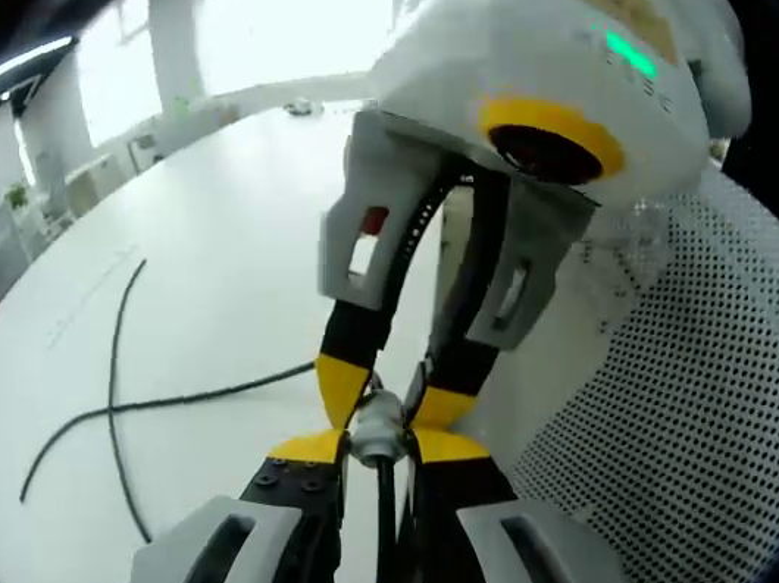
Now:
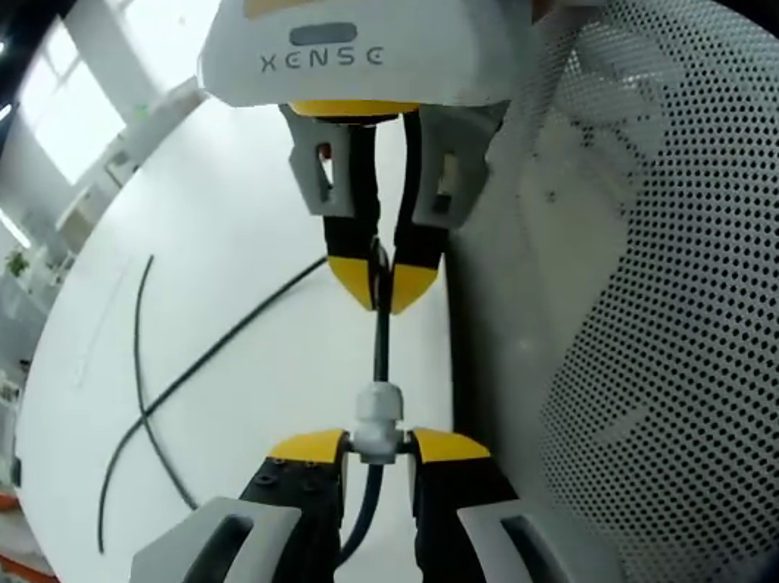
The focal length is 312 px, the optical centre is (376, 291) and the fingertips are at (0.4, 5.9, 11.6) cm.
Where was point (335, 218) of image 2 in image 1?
[353, 306]
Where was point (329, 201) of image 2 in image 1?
[353, 284]
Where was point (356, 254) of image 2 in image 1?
[357, 360]
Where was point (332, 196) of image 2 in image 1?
[358, 278]
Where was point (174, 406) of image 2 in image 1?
[143, 419]
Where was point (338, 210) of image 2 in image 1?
[362, 297]
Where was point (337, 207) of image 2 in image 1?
[361, 293]
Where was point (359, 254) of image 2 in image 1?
[360, 361]
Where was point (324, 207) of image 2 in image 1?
[344, 289]
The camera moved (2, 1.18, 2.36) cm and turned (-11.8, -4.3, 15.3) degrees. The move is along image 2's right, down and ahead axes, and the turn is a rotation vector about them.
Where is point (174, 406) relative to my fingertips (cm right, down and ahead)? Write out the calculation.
In image 1: (143, 419)
Lens distortion: too large to triangulate
Depth by eye ≈ 25.1 cm
Right of the camera ≈ -20.5 cm
Down from the camera ≈ 11.6 cm
From the fingertips = (right, down, depth) - fingertips = (-20.5, 11.6, 25.1) - (0.4, 5.9, 11.6) = (-20.9, 5.7, 13.5) cm
If I closed now, would that point be between the fingertips? no
